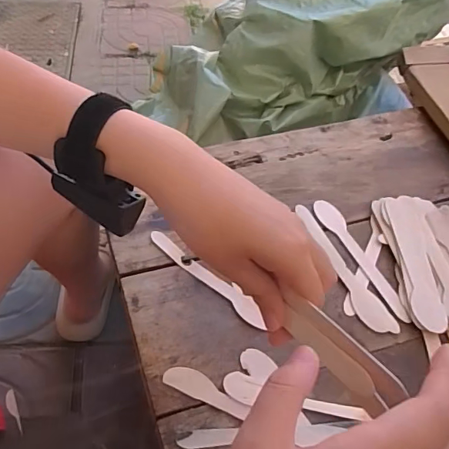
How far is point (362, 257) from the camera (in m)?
0.462
